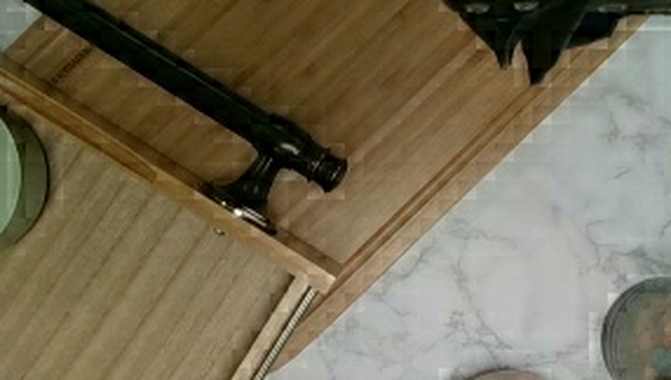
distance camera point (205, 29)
522 millimetres.
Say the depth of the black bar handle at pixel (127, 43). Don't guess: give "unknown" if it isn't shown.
454 millimetres.
